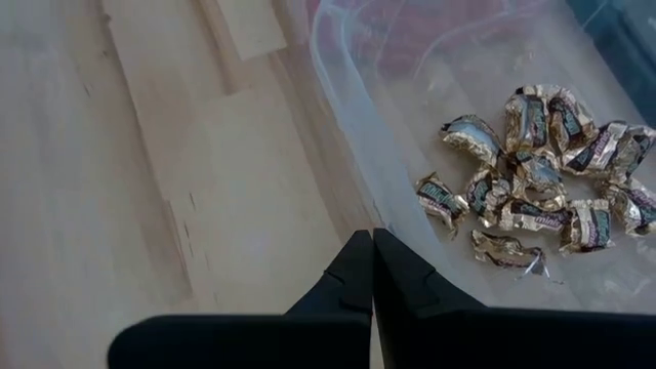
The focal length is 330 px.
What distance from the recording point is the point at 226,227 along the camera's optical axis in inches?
9.66

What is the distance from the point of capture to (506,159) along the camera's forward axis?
254 mm

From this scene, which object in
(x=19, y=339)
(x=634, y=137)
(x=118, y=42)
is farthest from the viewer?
(x=118, y=42)

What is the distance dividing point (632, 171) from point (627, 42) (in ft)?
0.370

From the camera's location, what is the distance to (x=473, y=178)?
0.820 ft

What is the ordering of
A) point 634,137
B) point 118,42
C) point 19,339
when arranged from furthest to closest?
point 118,42 > point 634,137 > point 19,339

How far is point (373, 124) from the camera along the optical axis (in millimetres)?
268

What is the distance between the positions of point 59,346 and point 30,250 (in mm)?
72

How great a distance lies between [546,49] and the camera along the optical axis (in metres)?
0.290

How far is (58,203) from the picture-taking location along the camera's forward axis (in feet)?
0.805

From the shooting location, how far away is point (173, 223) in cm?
24.5

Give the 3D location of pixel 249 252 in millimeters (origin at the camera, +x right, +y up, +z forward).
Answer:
(-59, -48, 242)

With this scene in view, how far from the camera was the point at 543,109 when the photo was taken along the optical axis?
0.254 metres

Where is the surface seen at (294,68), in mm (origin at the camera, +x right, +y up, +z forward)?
(-31, 99, 278)

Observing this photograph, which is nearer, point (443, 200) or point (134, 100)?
point (443, 200)

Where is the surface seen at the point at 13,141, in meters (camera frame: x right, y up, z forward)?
(-0.245, 0.034, 0.255)

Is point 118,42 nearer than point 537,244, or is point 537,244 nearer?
point 537,244

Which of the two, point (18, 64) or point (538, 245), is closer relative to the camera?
point (538, 245)

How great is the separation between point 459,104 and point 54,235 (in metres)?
0.326

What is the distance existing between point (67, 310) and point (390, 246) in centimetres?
25.2

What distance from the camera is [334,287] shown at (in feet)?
0.221

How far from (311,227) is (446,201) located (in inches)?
3.99

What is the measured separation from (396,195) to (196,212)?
0.150m
